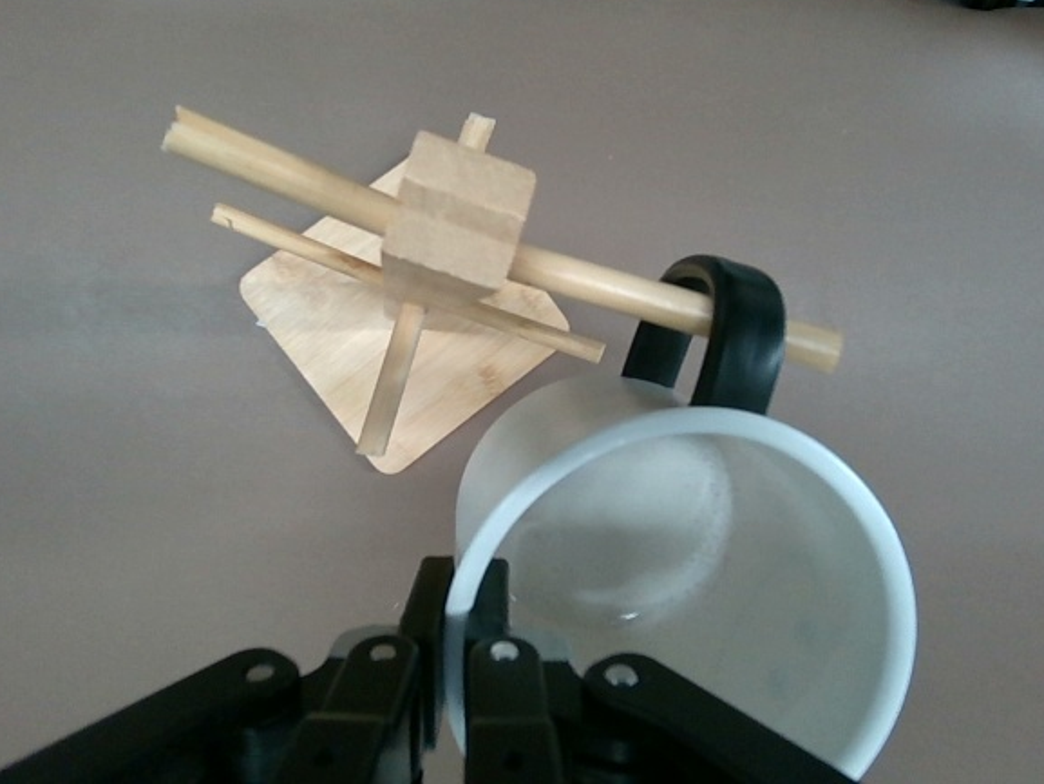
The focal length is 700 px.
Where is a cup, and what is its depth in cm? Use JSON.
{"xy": [699, 538], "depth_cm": 19.5}
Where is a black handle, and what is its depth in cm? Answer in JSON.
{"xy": [746, 332], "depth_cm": 13.1}
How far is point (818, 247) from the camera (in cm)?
51.9
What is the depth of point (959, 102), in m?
0.538
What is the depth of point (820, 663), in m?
0.154
